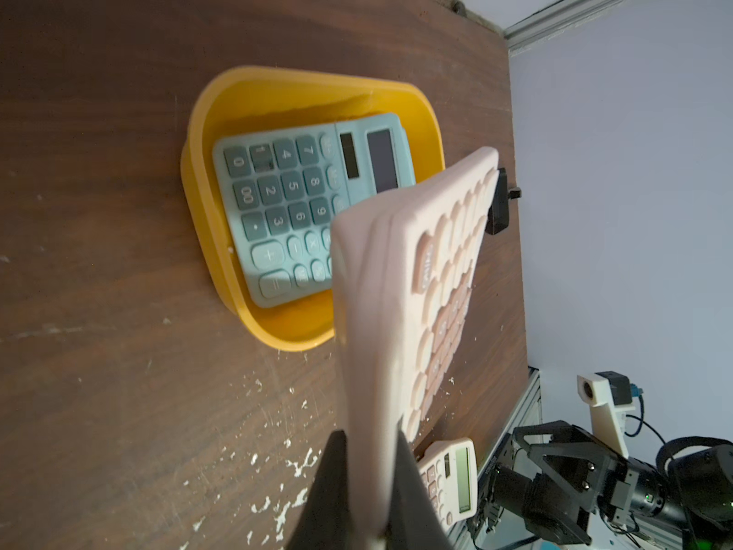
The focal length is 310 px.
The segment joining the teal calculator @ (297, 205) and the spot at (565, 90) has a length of 64.0cm.
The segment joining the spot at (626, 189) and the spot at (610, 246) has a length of 10.3cm.
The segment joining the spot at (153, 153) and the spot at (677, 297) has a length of 81.5cm.
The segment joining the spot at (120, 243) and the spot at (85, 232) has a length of 1.7cm.
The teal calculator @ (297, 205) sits 22.9cm from the camera.
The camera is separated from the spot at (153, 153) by 19.3cm.
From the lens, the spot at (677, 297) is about 58.3cm away.
